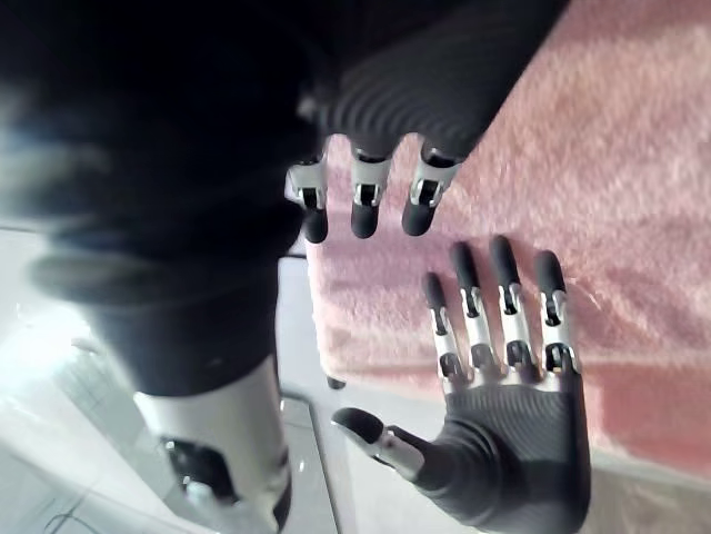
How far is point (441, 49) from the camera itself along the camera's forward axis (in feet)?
0.20

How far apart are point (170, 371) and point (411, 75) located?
0.07m

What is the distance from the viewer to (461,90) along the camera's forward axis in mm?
73

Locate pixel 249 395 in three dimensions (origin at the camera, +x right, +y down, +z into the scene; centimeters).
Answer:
(-2.3, 2.7, 7.8)

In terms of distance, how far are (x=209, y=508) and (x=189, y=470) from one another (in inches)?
0.63

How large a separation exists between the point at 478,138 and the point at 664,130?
16.6 cm

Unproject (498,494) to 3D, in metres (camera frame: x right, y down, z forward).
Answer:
(0.089, 0.127, 0.197)

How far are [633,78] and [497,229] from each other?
99mm

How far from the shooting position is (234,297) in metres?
0.06

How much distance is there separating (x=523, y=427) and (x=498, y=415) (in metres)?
0.01

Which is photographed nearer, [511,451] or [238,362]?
[238,362]

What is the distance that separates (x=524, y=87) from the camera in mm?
188

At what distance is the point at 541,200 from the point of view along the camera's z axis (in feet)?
0.65

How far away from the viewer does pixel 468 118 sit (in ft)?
0.26

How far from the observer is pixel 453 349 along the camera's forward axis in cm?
23.2

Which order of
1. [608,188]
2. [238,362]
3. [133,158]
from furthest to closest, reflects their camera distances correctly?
[608,188], [238,362], [133,158]

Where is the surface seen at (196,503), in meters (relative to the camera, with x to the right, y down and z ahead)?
(-0.041, 0.061, 0.090)

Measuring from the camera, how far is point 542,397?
20.0 centimetres

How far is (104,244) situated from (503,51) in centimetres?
7.8

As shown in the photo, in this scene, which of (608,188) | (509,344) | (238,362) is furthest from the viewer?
(509,344)

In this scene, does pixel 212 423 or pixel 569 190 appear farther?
pixel 569 190

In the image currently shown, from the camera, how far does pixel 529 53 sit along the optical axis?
0.213 feet
